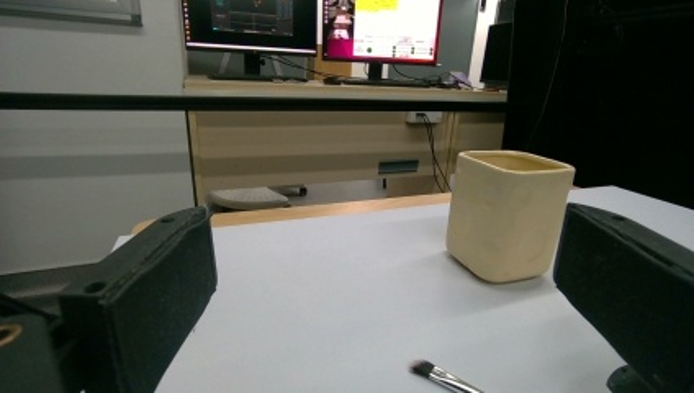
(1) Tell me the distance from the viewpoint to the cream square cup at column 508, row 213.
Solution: 0.30 m
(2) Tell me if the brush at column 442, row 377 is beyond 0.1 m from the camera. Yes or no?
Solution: Yes
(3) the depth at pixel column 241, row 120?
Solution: 1.39 m
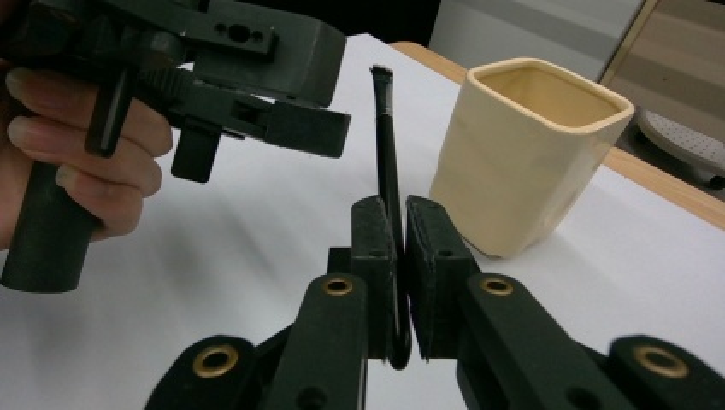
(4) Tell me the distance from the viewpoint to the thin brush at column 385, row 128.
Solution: 0.14 m
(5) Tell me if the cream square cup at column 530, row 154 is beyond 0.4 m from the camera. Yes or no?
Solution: No
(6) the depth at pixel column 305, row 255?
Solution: 0.25 m
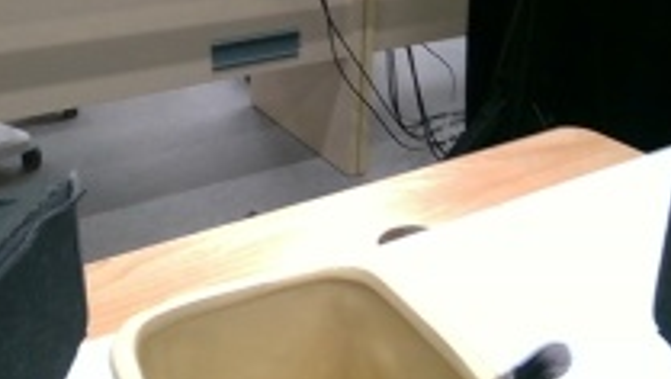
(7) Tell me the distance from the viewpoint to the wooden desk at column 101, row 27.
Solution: 1.30 m
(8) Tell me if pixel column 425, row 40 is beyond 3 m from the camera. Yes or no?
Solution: No
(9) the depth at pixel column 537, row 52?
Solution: 1.42 m
